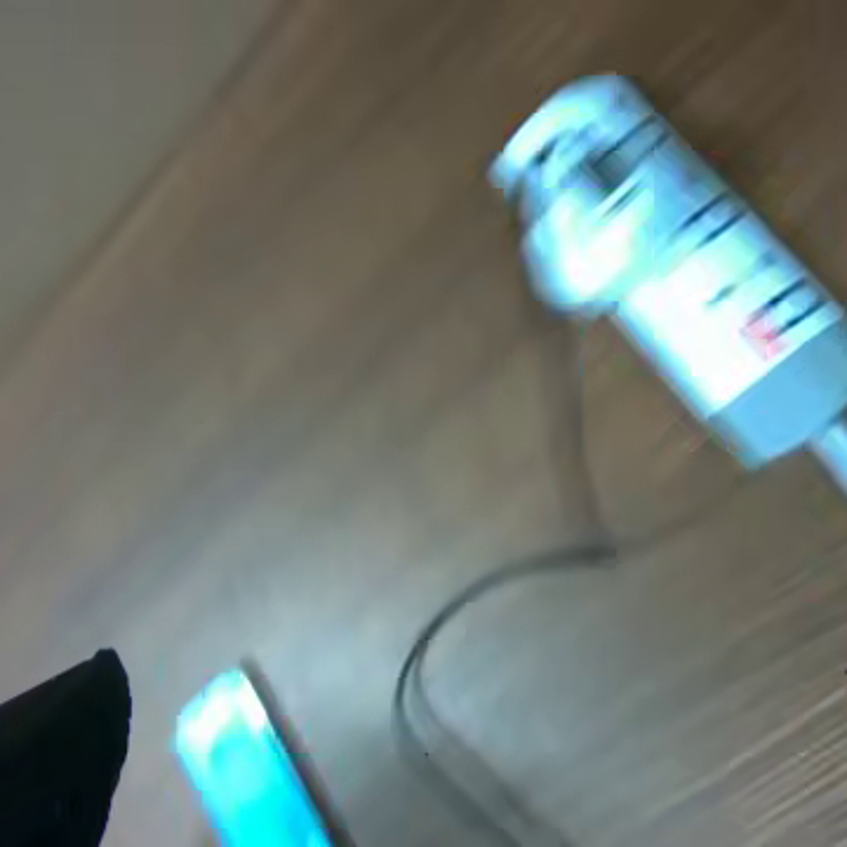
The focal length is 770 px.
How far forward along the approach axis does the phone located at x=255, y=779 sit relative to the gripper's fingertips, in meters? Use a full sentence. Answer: The approach-axis offset between the TCP and the phone located at x=255, y=779 is 0.245 meters.
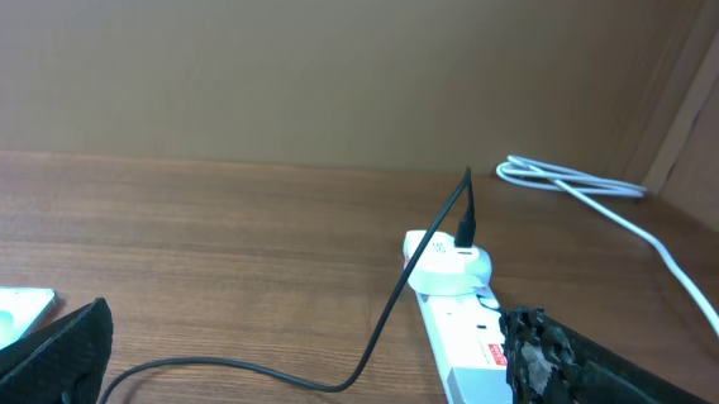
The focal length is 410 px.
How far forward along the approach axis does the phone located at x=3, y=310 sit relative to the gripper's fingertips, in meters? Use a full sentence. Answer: The approach-axis offset between the TCP and the phone located at x=3, y=310 is 0.175 meters.
